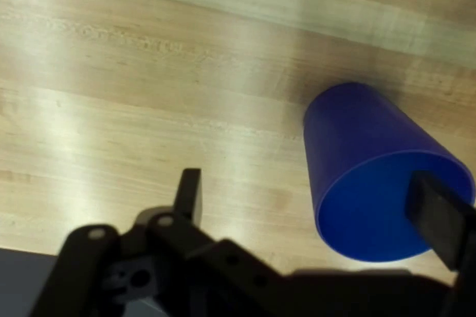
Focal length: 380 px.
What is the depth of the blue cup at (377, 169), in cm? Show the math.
Real span ≈ 8.1 cm
Endpoints: (320, 236), (416, 124)
Span in the image = √((416 - 320)² + (236 - 124)²) = 148 px
Distance from the camera = focal length × real span / span in the image = 380 × 8.1 / 148 = 20.8 cm
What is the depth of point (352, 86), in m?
0.257
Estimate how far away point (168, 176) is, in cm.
30.6
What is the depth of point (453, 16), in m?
0.239
